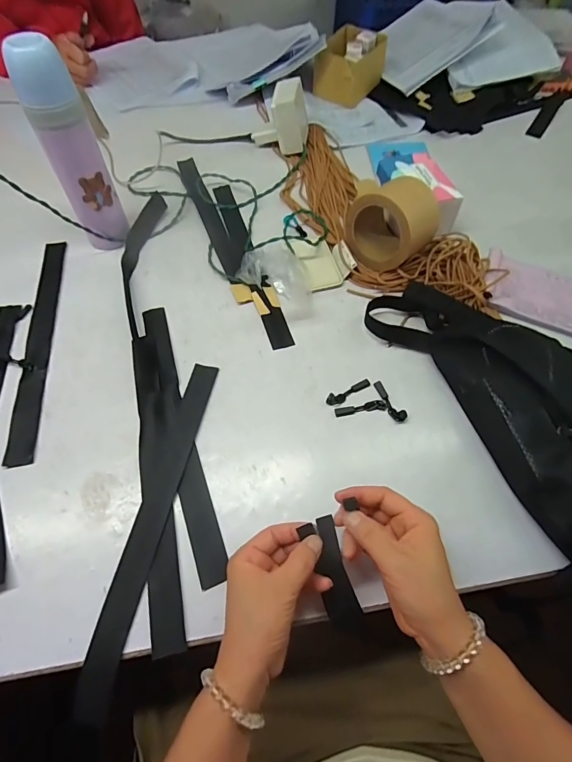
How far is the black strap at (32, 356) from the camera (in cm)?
52.5
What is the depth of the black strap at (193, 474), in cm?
46.5
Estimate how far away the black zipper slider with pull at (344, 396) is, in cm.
48.8
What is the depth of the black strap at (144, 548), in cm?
41.6
